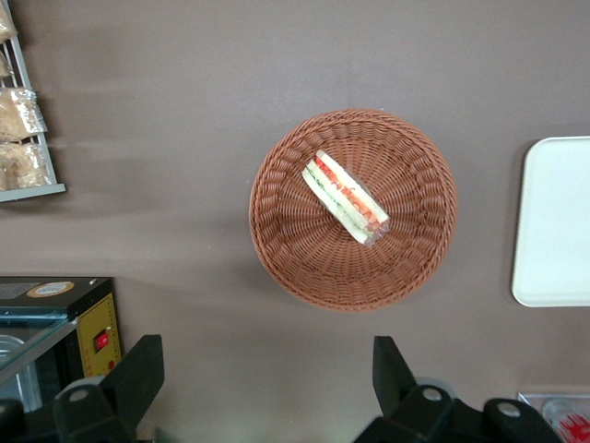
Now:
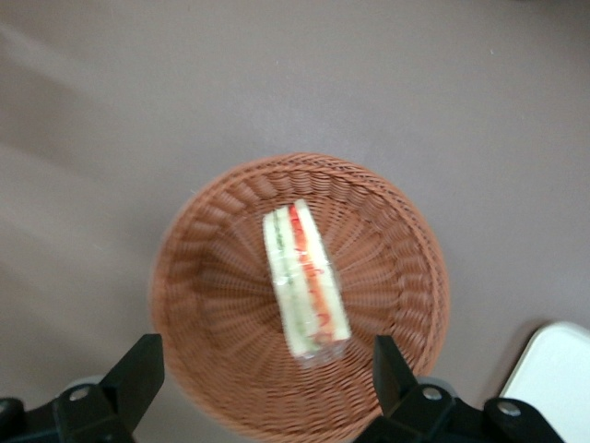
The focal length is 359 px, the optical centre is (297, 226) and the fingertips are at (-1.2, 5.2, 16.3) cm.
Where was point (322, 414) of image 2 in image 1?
[402, 276]
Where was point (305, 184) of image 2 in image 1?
[316, 138]
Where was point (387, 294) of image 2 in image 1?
[408, 181]
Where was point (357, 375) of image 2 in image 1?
[412, 244]
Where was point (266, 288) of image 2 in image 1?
[325, 217]
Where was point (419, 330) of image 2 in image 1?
[438, 194]
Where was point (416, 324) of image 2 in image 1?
[434, 191]
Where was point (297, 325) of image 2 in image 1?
[355, 225]
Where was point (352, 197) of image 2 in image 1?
[351, 130]
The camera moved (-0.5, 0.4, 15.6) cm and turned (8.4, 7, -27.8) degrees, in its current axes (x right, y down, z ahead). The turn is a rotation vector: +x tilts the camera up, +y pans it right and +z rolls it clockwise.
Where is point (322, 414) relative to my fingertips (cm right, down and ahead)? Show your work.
Match in image 1: (402, 276)
Lens distortion: small
Corrected for the turn = (402, 276) rotated by (-8.4, -7, 27.8) degrees = (312, 362)
Disparity in y = 362 - 414 = -52 px
Pixels from centre = 362 - 226 = 136 px
Depth = (focal length * move down - pixels from centre * move ahead) / disparity = (359 * 0.4 - 136 * 15.6) / (-52) = (143.6 - 2121.6) / (-52) = -1978 / (-52) = 38.0 cm
Right of the camera ~ 2.6 cm
Down from the camera ~ 20.1 cm
From the fingertips = (right, down, depth) - fingertips = (2.6, 20.1, 38.0) - (-1.2, 5.2, 16.3) = (3.8, 14.9, 21.7) cm
Would the fingertips close on that exact spot? no
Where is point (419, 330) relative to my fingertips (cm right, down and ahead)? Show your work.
Match in image 1: (438, 194)
Lens distortion: small
Corrected for the turn = (438, 194) rotated by (-8.4, -7, 27.8) degrees = (379, 302)
Disparity in x = 379 - 419 = -40 px
Pixels from centre = 379 - 297 = 82 px
Depth = (focal length * move right - pixels from centre * move ahead) / disparity = (359 * (-0.5) - 82 * 15.6) / (-40) = (-179.5 - 1279.2) / (-40) = -1458.7 / (-40) = 36.5 cm
Right of the camera ~ 12.5 cm
Down from the camera ~ 10.7 cm
From the fingertips = (right, down, depth) - fingertips = (12.5, 10.7, 36.5) - (-1.2, 5.2, 16.3) = (13.7, 5.5, 20.2) cm
Would the fingertips close on that exact spot? no
